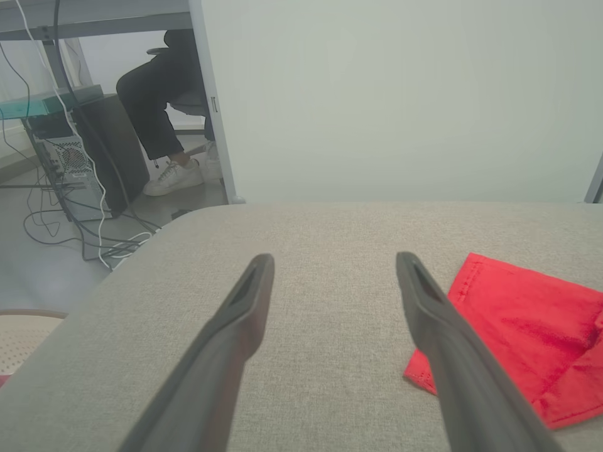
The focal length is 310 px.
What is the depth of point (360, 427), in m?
0.214
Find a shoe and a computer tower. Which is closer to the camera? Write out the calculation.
Shoe: at (179, 176), depth ~ 160.7 cm
Computer tower: at (59, 148), depth ~ 114.3 cm
Compare the depths: 114.3 < 160.7
Answer: computer tower
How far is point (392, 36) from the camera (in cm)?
65.7
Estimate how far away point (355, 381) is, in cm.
24.0
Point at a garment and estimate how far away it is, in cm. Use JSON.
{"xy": [166, 77], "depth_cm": 138.3}
